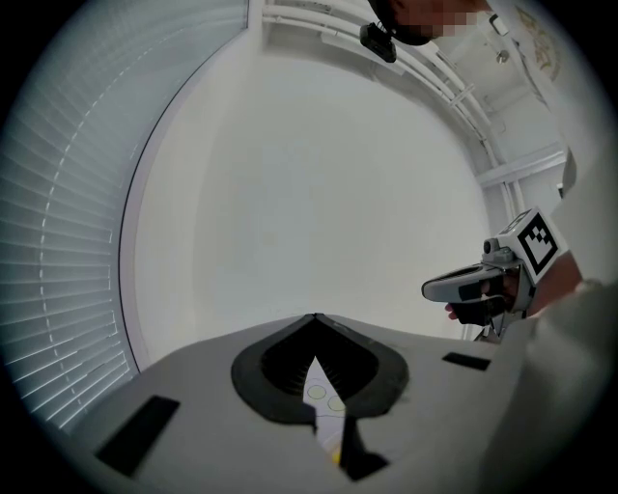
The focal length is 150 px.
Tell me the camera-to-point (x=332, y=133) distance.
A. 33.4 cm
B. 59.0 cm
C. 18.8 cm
B
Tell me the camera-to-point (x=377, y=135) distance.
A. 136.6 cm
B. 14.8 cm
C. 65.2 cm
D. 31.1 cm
C
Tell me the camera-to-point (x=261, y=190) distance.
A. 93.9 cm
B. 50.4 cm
B
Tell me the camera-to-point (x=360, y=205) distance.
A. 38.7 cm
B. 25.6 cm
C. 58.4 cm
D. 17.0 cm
C
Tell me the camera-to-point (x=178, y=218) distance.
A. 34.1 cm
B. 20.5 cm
A
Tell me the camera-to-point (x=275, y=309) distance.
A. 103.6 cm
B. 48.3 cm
B
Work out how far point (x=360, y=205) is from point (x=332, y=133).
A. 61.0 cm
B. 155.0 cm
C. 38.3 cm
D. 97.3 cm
C
